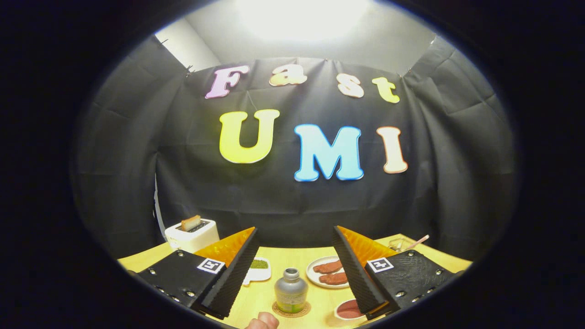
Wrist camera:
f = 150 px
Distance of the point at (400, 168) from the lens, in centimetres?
69.7
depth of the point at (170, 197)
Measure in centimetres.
59.5
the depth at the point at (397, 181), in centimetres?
68.6
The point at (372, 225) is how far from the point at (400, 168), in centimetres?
39.0
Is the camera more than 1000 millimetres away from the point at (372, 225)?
nope
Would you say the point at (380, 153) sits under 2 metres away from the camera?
yep
